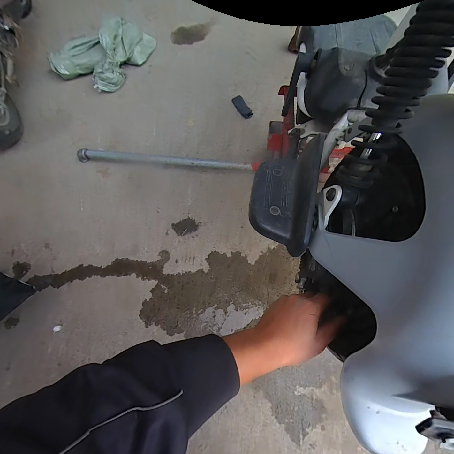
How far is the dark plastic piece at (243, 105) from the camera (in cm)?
98.1
